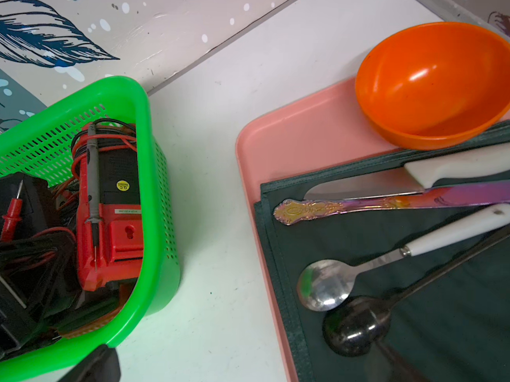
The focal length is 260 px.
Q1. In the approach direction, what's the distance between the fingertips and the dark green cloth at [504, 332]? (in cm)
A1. 6.4 cm forward.

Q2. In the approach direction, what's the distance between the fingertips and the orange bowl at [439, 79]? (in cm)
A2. 19.5 cm forward.

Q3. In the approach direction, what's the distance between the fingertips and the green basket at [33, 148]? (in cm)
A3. 26.4 cm forward.

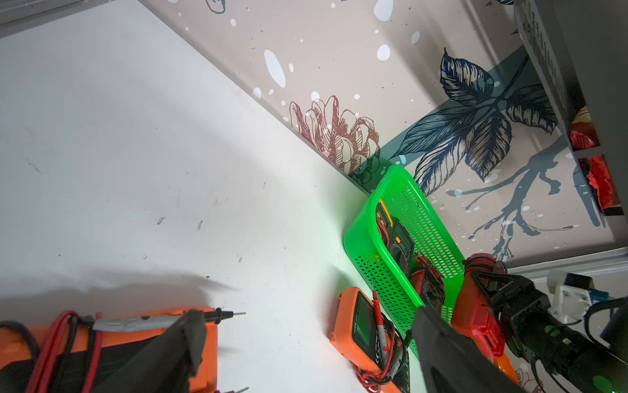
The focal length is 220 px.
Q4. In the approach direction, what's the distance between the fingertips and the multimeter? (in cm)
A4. 10.9 cm forward.

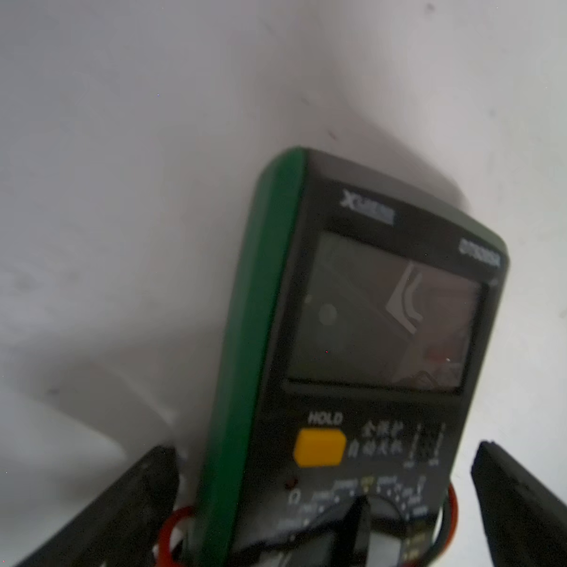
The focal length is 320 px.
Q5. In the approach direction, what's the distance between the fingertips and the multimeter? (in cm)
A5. 1.1 cm forward.

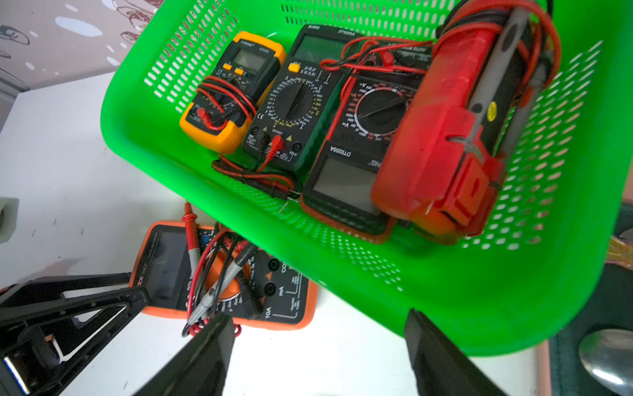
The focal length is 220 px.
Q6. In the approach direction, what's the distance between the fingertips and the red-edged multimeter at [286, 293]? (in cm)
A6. 6.9 cm forward.

